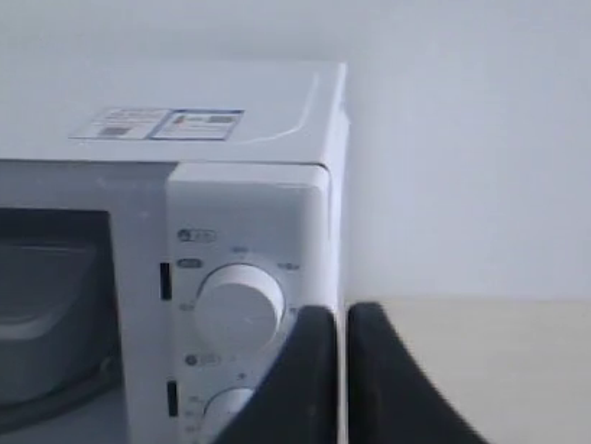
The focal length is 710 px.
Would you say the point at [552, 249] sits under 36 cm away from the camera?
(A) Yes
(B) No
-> (B) No
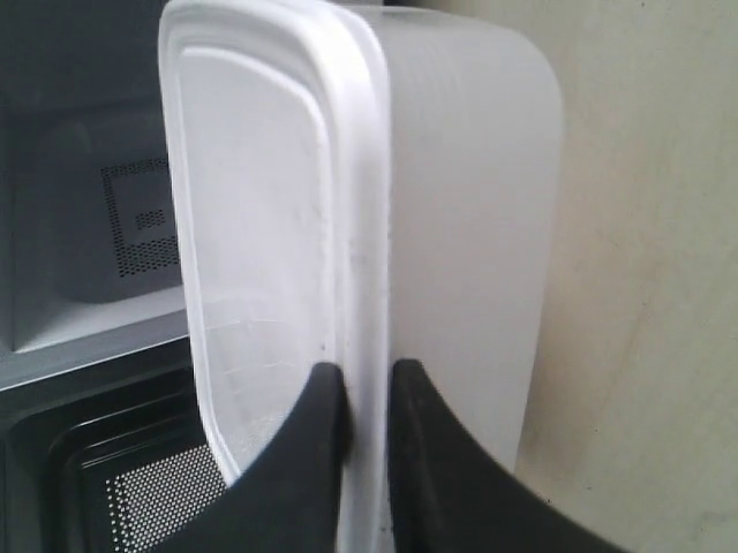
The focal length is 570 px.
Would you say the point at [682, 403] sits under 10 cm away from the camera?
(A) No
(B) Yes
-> (A) No
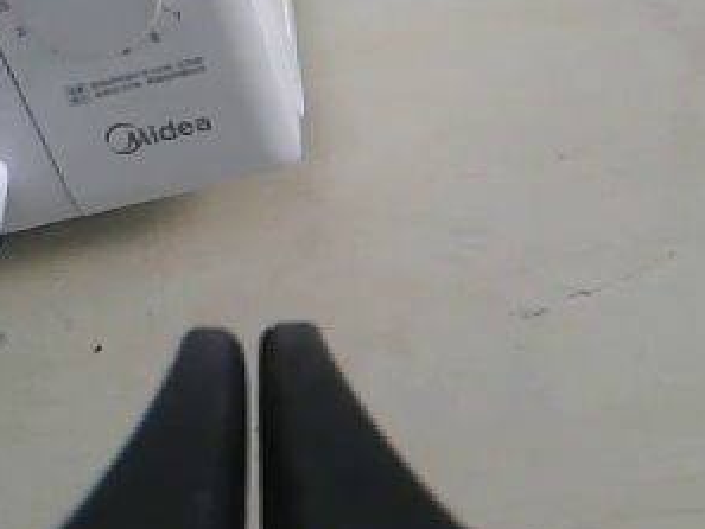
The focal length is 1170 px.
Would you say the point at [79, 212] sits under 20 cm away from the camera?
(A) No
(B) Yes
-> (A) No
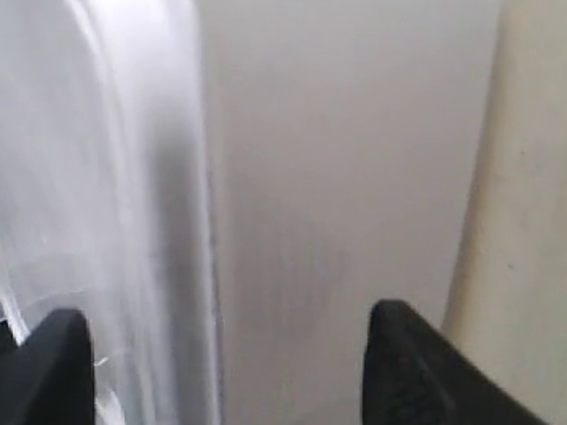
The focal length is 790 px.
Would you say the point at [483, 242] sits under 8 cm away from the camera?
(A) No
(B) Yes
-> (A) No
